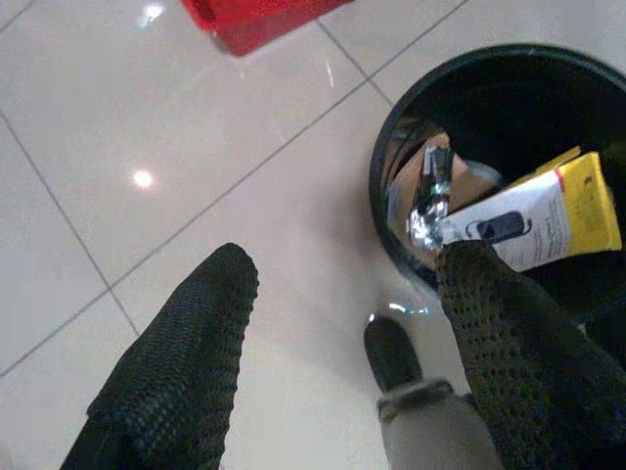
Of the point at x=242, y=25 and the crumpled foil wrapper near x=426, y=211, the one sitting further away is the point at x=242, y=25.
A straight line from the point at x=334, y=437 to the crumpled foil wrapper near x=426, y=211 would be thirty-six centimetres long.
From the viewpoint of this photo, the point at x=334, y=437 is fifty-eight centimetres away.
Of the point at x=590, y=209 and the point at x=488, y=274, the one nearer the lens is the point at x=488, y=274.
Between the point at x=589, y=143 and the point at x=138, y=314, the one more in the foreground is the point at x=589, y=143.
